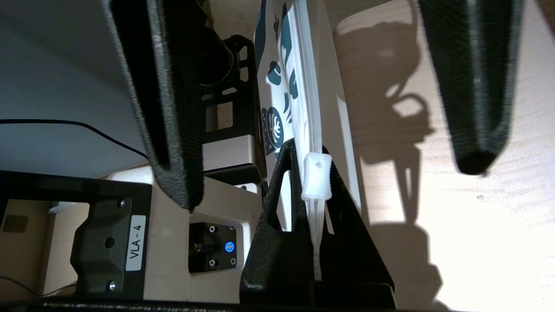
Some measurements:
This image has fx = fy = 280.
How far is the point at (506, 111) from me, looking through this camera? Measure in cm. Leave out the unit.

6.7

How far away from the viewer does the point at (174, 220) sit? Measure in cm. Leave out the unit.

24.7

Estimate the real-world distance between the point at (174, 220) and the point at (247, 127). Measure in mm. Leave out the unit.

269

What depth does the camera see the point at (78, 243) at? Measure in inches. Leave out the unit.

8.4

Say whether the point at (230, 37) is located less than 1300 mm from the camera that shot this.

yes

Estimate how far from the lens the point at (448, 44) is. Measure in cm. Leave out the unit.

7.0

